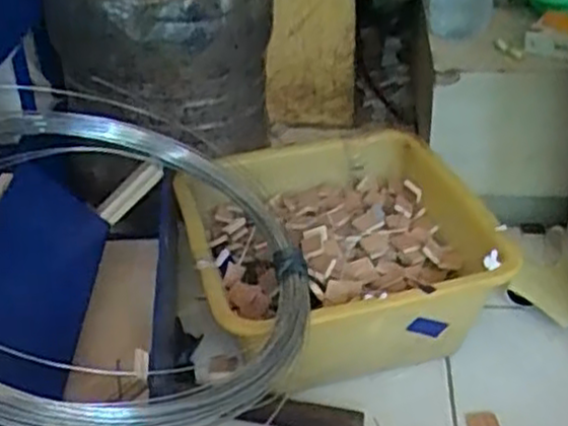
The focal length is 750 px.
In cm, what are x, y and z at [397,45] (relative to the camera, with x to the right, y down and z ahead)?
(19.1, -28.4, 127.9)

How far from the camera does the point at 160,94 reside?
75.6 cm

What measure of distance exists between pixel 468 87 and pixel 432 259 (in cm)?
19.9

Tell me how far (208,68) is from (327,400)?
13.64 inches

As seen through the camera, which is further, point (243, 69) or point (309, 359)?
point (243, 69)

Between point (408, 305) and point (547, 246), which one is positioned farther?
point (547, 246)

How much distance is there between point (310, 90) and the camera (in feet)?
3.595

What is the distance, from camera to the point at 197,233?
2.627 ft

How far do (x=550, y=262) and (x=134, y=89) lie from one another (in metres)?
0.494

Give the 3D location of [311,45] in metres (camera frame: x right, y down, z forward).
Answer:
(0.039, -0.238, 1.066)

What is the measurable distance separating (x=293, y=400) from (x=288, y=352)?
14.3 centimetres

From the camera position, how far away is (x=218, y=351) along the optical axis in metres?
0.724

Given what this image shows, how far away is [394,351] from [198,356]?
0.188 meters

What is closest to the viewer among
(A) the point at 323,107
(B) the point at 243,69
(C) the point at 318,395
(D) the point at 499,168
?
(C) the point at 318,395

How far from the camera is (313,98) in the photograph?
109.3cm

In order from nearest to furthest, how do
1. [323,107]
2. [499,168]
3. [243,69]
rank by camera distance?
[243,69] → [499,168] → [323,107]

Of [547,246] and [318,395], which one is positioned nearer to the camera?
[318,395]

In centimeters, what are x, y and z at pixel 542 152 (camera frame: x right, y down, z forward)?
(29.5, -6.9, 87.0)

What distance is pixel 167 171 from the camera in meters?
0.754

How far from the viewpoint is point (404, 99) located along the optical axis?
1.168 metres

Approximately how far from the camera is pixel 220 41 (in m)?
0.756

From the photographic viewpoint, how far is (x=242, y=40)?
785 millimetres

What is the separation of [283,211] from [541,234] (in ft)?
1.033
